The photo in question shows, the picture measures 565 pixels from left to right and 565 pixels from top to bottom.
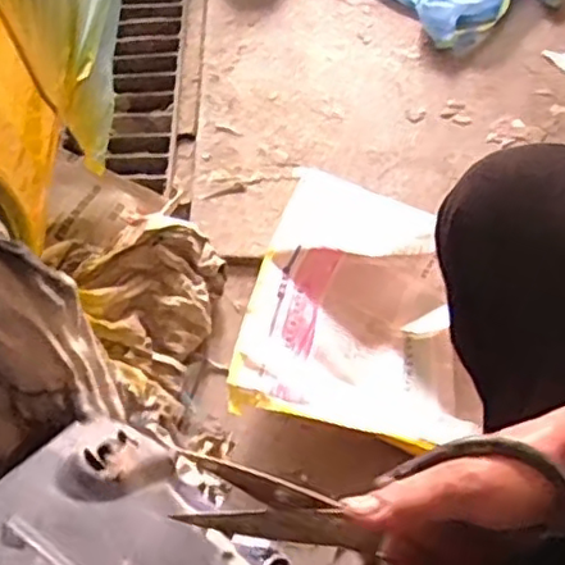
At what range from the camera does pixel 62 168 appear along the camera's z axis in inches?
42.46

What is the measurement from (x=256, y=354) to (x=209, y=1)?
2.279 feet

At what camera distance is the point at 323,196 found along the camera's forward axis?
99.2 centimetres

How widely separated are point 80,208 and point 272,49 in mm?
428

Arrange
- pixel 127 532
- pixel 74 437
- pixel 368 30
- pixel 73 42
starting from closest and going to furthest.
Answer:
pixel 127 532 → pixel 74 437 → pixel 73 42 → pixel 368 30

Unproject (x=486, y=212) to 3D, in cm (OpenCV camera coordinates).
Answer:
(13.5, -4.8, 50.0)

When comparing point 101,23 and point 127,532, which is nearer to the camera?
point 127,532

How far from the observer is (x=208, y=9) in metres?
1.250

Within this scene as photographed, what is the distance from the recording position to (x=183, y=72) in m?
1.184

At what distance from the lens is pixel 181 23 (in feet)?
4.075

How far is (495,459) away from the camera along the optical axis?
0.409 m

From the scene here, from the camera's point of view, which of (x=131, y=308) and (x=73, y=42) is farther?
(x=131, y=308)

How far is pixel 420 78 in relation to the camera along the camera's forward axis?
1176mm

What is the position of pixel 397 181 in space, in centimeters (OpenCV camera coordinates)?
(16.6, -14.9, 108.3)

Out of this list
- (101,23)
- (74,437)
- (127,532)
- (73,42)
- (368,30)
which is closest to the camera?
(127,532)

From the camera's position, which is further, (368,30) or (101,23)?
(368,30)

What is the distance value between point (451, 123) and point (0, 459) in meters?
0.827

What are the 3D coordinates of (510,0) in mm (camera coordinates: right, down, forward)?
(375, -467, 1218)

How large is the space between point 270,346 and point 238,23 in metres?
0.636

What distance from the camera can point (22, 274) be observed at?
0.520 m

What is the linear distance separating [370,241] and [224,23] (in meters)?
0.518

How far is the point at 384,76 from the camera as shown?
1192mm

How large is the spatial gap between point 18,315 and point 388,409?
518 millimetres
